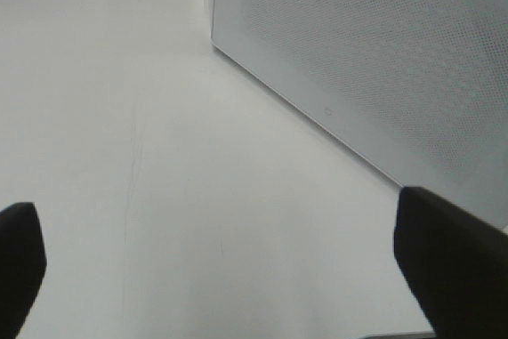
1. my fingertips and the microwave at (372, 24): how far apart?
288 mm
